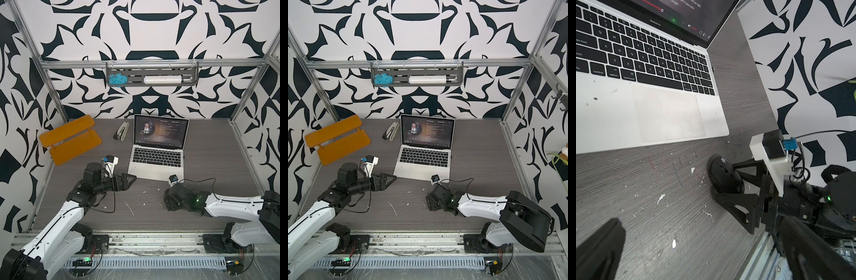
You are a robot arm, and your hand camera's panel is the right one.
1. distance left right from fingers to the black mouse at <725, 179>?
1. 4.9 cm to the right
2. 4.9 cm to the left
1.
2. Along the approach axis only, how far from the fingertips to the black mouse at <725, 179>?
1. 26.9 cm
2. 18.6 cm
2.
